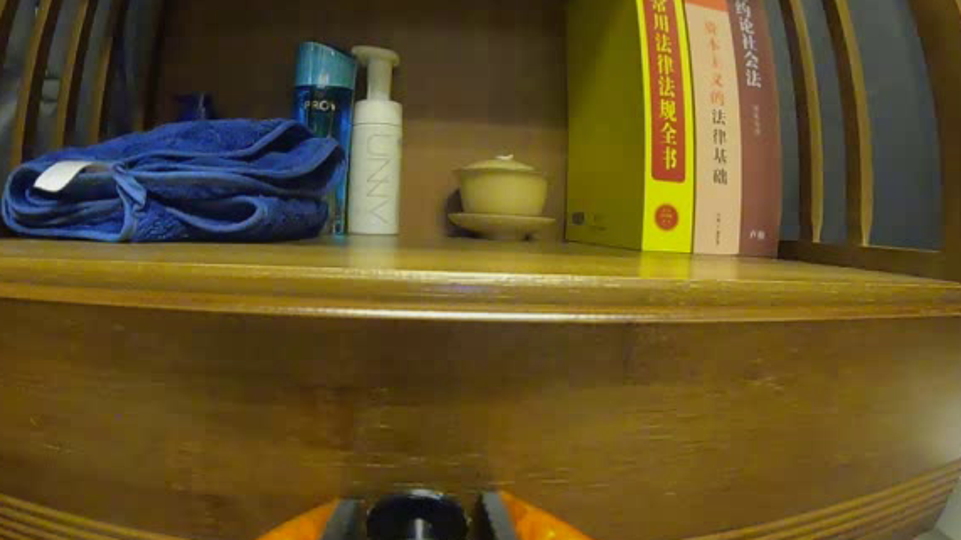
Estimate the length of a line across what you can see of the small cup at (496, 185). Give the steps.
True span ≈ 7.0 cm
Opposite edges: (460, 185), (547, 185)
Span in pixels = 547 - 460 = 87 px
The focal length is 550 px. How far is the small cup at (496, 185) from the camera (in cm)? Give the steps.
Distance = focal length · true span / span in pixels = 550 · 7.0 / 87 = 44.3 cm
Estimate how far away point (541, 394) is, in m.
0.15
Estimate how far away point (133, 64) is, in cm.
41.9
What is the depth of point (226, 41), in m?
0.47
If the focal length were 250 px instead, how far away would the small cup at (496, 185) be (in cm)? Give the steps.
Distance = focal length · true span / span in pixels = 250 · 7.0 / 87 = 20.1 cm
